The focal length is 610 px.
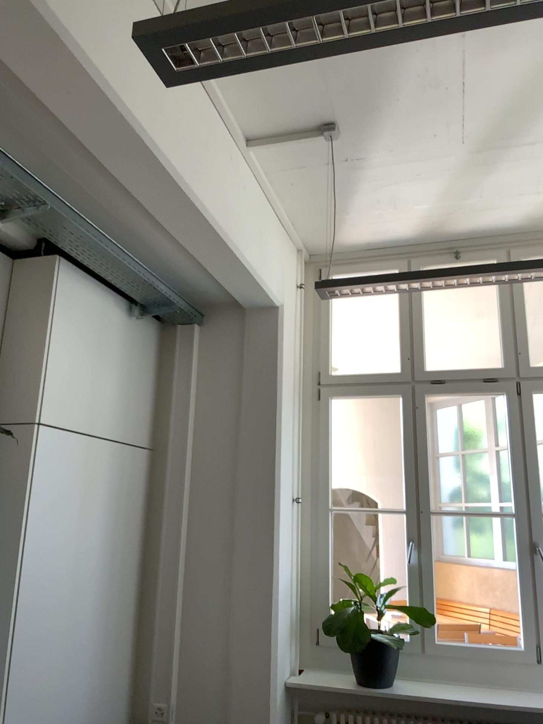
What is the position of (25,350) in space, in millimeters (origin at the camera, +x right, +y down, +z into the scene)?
(-1136, -17, 2811)

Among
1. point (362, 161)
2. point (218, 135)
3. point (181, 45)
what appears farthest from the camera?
point (362, 161)

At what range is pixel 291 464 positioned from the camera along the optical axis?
3.67m

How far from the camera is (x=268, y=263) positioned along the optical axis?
3590mm

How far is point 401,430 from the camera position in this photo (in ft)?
12.6

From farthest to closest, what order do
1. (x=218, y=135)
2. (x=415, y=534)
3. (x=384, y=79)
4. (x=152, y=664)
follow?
1. (x=415, y=534)
2. (x=152, y=664)
3. (x=218, y=135)
4. (x=384, y=79)

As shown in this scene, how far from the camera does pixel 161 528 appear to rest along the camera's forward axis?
3570 millimetres

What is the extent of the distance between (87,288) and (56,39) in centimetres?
161

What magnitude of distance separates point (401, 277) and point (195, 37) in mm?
1609

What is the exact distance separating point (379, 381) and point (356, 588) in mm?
1278

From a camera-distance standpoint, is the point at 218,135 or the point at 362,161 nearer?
the point at 218,135

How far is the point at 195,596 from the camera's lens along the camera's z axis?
3396mm

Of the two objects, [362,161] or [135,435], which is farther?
[135,435]

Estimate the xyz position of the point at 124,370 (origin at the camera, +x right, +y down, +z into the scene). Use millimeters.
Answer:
(-840, 93, 3488)

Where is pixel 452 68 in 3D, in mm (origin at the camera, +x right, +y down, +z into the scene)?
(741, -1165, 2465)

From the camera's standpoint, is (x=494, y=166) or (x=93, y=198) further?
(x=494, y=166)

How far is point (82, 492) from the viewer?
3.00m

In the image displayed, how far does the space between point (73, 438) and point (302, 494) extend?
1.52 metres

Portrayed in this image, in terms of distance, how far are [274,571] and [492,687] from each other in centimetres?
135

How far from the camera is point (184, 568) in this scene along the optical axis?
346cm

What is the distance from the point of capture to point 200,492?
3.56m

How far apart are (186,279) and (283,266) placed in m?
0.71

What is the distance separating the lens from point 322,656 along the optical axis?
12.0ft
